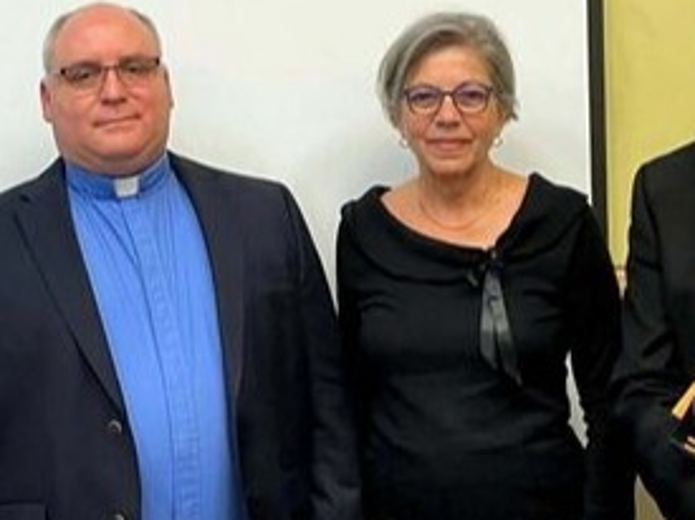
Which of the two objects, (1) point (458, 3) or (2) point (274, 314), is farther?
(1) point (458, 3)

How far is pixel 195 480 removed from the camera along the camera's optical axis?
1920 mm

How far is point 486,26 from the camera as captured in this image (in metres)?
2.17

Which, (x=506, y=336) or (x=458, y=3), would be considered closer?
(x=506, y=336)

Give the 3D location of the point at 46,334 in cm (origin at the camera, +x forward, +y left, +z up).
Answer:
(189, 40, -10)

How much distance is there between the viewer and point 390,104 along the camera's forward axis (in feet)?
7.10

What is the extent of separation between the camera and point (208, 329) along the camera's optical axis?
77.2 inches

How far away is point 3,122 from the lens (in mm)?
2393

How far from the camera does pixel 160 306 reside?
1.95 meters

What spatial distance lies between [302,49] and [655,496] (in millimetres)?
997

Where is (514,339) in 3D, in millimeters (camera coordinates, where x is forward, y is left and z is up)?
(2068, -226, -110)

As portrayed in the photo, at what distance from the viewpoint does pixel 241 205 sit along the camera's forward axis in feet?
6.70

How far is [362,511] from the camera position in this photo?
2083 millimetres

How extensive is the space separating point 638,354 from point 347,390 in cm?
43

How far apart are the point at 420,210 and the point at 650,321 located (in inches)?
16.9

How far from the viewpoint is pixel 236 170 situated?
247 centimetres

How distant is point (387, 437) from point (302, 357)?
0.18 metres

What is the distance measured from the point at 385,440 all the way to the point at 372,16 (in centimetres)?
78

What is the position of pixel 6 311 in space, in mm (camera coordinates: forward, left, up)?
(1895, 453, -70)

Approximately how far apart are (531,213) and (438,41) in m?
0.28

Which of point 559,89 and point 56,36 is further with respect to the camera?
point 559,89
